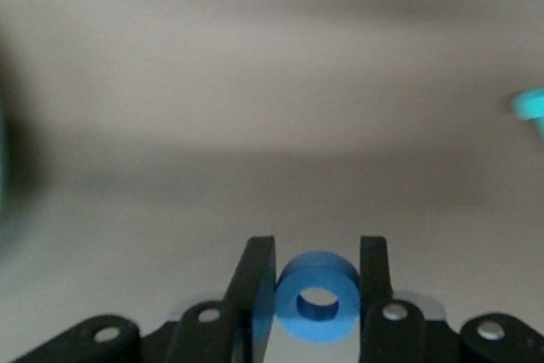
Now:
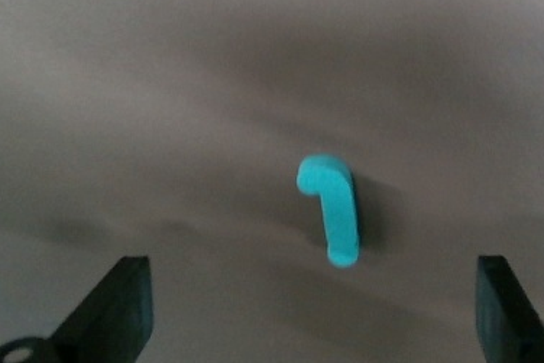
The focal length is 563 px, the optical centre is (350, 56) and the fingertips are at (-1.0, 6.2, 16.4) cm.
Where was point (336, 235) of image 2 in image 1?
out of view
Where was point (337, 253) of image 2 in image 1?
out of view
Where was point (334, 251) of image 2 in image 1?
out of view
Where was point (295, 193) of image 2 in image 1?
[514, 120]
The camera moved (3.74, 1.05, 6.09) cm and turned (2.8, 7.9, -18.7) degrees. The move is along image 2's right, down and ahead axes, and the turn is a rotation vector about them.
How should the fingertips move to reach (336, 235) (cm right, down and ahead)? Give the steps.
Match in image 1: out of view, so can't triangulate
Depth ≈ 16.5 cm
Right of the camera = (x - centre x) * depth / focal length = (336 - 350) * 16.5 / 563 = -0.4 cm
Down from the camera = (y - centre y) * depth / focal length = (235 - 56) * 16.5 / 563 = 5.2 cm
From the fingertips = (right, down, depth) - fingertips = (-0.4, 5.2, 16.5) - (-1.0, 6.2, 16.4) = (0.6, -1.0, 0.1) cm
Between the fingers? yes
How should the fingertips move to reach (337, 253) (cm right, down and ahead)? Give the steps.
Match in image 1: out of view, so can't triangulate
Depth ≈ 16.6 cm
Right of the camera = (x - centre x) * depth / focal length = (337 - 350) * 16.6 / 563 = -0.4 cm
Down from the camera = (y - centre y) * depth / focal length = (253 - 56) * 16.6 / 563 = 5.8 cm
From the fingertips = (right, down, depth) - fingertips = (-0.4, 5.8, 16.6) - (-1.0, 6.2, 16.4) = (0.6, -0.4, 0.2) cm
Between the fingers? yes
